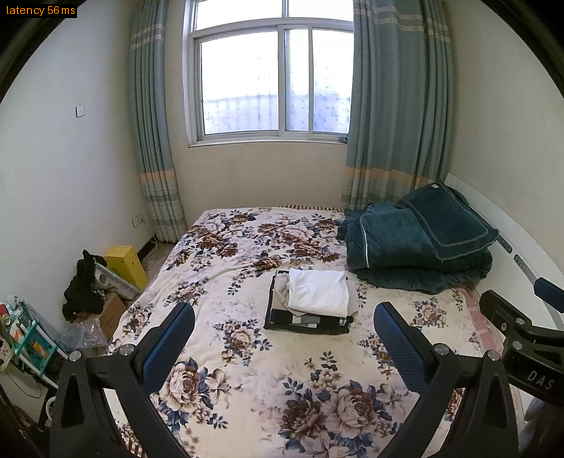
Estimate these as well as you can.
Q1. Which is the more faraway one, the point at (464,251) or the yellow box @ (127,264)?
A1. the yellow box @ (127,264)

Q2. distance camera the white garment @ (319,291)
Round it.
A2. 74 centimetres

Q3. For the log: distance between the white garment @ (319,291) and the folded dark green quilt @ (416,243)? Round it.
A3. 53 centimetres

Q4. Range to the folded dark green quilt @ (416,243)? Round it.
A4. 87 centimetres

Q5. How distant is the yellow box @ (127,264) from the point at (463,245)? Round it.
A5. 218 centimetres

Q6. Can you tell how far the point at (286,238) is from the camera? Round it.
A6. 131 centimetres

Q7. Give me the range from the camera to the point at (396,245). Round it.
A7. 90 centimetres

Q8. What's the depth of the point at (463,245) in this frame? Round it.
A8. 74 centimetres

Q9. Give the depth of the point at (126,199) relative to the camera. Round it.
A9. 164 centimetres

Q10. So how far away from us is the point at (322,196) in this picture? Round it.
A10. 179 centimetres

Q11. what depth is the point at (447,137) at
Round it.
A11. 122 centimetres

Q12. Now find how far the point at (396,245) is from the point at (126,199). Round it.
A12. 218 centimetres

